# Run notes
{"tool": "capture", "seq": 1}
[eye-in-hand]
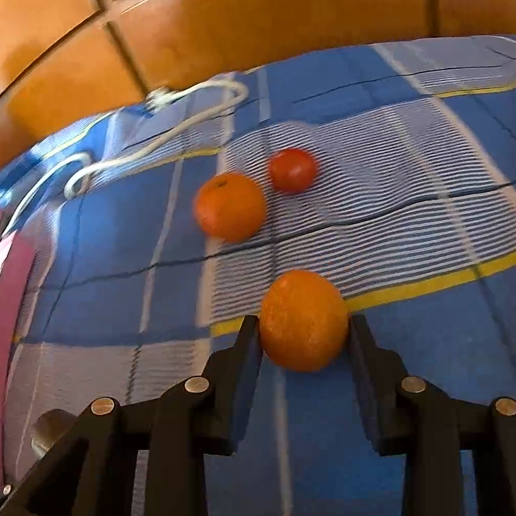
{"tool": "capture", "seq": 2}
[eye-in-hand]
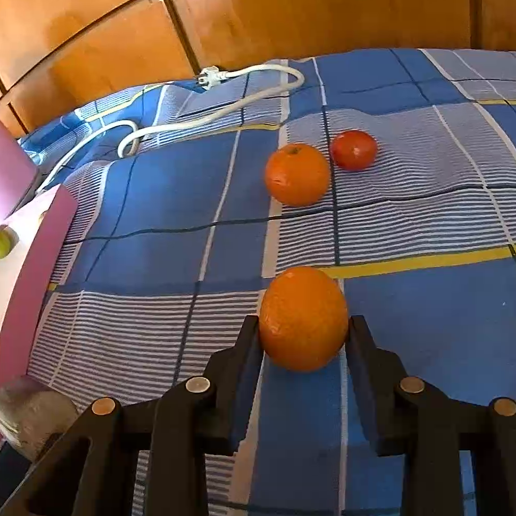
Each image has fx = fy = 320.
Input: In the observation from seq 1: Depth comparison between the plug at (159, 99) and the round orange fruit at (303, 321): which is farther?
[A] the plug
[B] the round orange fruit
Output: A
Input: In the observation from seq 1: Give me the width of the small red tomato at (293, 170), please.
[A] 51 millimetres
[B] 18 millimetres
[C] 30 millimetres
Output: C
